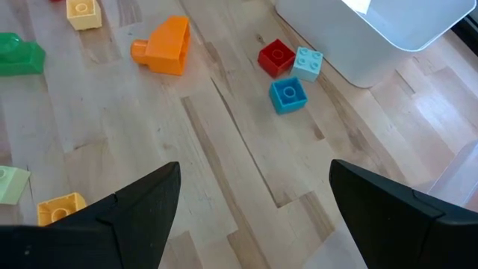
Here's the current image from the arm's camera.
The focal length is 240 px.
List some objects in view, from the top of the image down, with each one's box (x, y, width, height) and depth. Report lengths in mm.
white plastic bin: [276, 0, 200, 87]; 257 mm
yellow toy block: [66, 0, 36, 31]; 287 mm
orange toy block: [131, 16, 59, 59]; 266 mm
green toy block: [0, 33, 46, 43]; 257 mm
red toy block: [258, 39, 37, 39]; 286 mm
light blue toy block: [291, 47, 32, 35]; 288 mm
light blue toy block: [270, 77, 38, 37]; 277 mm
yellow toy block: [37, 193, 49, 33]; 210 mm

